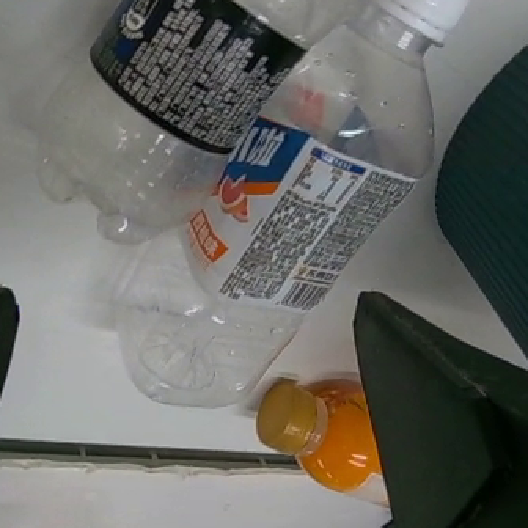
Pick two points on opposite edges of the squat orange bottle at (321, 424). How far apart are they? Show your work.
Real size ≈ 6.2 cm
Endpoints: (320, 383), (323, 485)
Size in the image = sqrt((323 - 320)^2 + (485 - 383)^2) = 102 px
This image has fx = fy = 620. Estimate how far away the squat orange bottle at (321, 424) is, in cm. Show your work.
Distance = focal length * real size / size in the image = 620 * 6.2 / 102 = 37.7 cm
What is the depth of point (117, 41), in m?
0.181
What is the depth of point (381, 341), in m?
0.126
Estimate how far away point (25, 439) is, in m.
0.365
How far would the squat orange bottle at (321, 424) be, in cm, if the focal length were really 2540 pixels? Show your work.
Distance = focal length * real size / size in the image = 2540 * 6.2 / 102 = 154.4 cm
